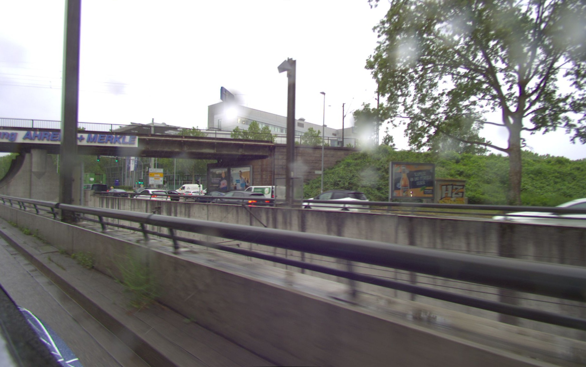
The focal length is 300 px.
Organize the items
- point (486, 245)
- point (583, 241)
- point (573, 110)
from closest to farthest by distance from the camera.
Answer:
point (583, 241) < point (486, 245) < point (573, 110)

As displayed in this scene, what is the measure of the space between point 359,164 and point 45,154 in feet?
99.2

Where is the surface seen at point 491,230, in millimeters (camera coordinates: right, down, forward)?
(5280, 1201, 7925)

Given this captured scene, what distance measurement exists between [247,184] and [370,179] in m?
13.3

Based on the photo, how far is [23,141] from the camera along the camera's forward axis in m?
27.0

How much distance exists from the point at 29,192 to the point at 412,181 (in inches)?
1318

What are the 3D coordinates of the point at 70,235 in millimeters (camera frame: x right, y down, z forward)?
(-4543, 1075, 6344)

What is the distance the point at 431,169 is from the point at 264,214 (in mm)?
16596

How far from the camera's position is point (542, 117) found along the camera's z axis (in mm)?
19730

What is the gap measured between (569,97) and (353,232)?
21.6 meters

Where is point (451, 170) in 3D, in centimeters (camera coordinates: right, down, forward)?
(1760, -125, 3281)

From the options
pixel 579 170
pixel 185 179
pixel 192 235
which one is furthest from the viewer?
pixel 185 179

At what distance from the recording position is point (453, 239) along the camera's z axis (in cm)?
851

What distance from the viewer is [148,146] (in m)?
30.5

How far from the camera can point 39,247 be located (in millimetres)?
7054

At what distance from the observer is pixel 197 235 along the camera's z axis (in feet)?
56.2

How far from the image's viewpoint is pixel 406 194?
2374cm

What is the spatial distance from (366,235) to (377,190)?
17.7 m

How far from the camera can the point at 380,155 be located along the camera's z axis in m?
32.5

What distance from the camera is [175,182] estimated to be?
62495 mm

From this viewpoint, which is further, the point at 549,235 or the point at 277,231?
the point at 277,231

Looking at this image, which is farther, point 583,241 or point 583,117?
point 583,117

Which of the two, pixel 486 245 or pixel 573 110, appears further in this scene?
pixel 573 110
